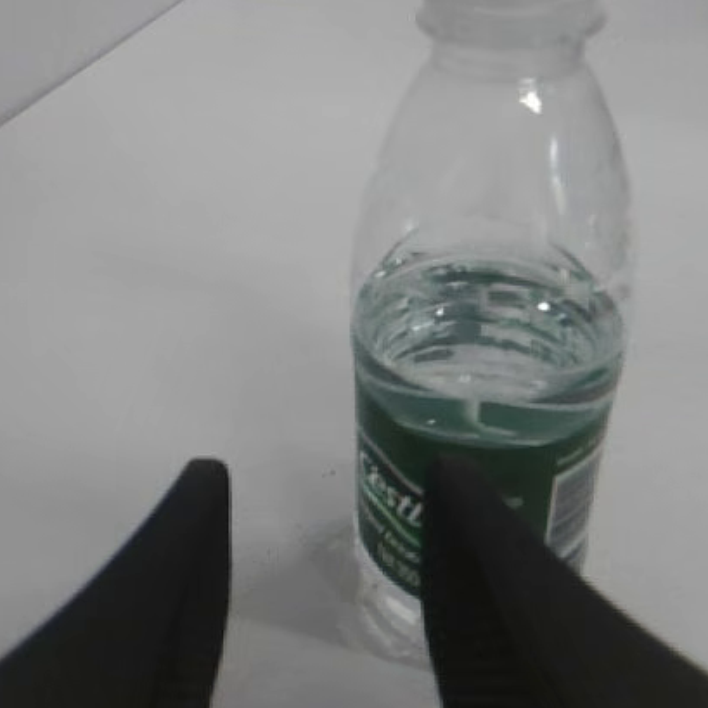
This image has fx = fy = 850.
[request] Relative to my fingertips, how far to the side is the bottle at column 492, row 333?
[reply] 1.4 in to the right.
